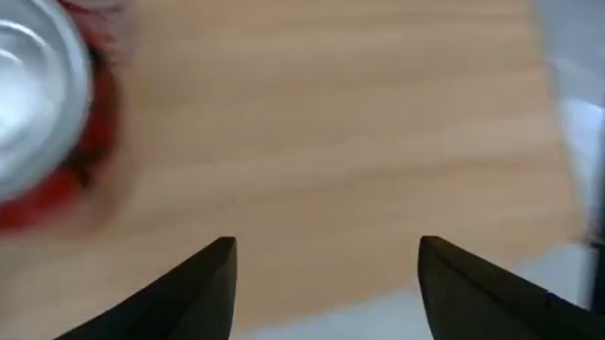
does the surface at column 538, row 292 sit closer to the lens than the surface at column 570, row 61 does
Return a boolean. True
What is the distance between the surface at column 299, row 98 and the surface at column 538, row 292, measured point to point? 17.9 centimeters
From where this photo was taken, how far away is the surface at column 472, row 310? 8.0 centimeters
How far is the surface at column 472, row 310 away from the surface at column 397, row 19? 22.1 centimeters
